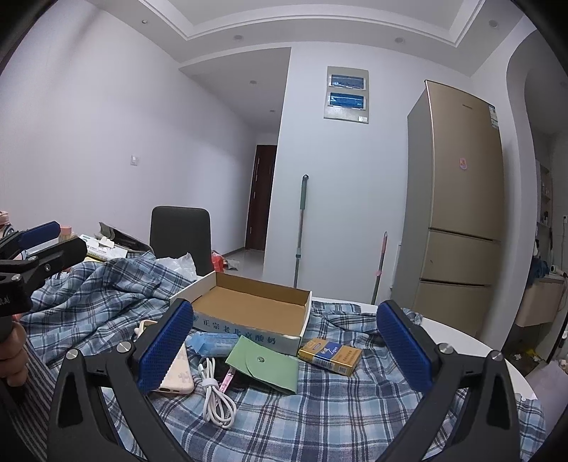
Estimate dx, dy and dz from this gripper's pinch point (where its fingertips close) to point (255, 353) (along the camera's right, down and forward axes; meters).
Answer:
(-0.038, 0.120, 0.134)

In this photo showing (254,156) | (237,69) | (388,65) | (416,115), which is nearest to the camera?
(416,115)

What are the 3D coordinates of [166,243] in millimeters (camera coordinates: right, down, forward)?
(-651, 35, 1099)

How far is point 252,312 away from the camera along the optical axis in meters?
0.426

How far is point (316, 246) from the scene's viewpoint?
1488 mm

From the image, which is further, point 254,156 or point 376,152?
point 254,156

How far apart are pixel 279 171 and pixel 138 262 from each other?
1.260 m

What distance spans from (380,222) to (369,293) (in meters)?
0.500

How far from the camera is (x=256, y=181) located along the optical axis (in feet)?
14.185

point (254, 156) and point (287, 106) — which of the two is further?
point (254, 156)

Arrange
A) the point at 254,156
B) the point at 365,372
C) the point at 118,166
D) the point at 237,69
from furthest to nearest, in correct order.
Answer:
1. the point at 254,156
2. the point at 237,69
3. the point at 118,166
4. the point at 365,372

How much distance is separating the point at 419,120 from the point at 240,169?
3.214m

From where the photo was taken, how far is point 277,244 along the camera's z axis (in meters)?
1.554

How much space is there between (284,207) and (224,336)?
129.6cm

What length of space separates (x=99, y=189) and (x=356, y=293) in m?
2.122

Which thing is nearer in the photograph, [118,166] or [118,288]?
[118,288]

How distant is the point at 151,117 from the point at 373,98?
1956 mm

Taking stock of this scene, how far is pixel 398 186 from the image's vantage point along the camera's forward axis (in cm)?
131.6

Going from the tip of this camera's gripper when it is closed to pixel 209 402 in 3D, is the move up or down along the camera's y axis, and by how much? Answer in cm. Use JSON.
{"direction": "down", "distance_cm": 14.0}

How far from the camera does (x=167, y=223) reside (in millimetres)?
1076

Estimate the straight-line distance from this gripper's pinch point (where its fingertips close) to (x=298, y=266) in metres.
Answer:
1.393

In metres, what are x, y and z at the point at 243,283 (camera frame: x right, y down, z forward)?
(-0.094, 0.109, 0.504)

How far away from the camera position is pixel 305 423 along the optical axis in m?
0.174

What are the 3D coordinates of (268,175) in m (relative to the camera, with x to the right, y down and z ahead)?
(-0.290, -1.247, 4.251)

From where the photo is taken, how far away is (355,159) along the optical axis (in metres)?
1.374

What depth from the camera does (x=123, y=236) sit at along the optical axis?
0.565m

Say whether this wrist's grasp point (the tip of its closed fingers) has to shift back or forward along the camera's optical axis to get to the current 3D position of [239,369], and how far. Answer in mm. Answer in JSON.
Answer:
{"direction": "forward", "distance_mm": 94}
